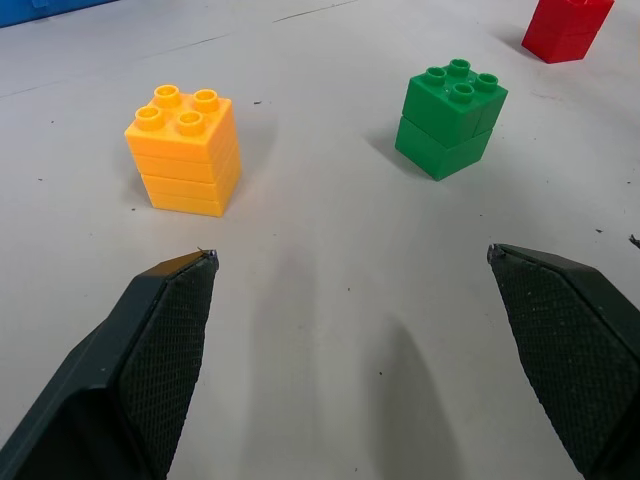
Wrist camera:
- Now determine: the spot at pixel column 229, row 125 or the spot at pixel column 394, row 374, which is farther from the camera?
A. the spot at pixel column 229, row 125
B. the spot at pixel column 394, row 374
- A
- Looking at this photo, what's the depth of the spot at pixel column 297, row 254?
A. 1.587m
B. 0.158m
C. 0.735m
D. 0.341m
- B
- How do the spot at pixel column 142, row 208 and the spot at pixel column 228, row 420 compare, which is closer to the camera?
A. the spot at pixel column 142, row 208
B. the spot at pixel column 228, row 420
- B
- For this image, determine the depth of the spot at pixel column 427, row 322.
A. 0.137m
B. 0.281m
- A
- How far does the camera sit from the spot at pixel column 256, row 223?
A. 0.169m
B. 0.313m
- A
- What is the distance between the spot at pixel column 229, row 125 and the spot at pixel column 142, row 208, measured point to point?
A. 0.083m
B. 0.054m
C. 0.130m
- B
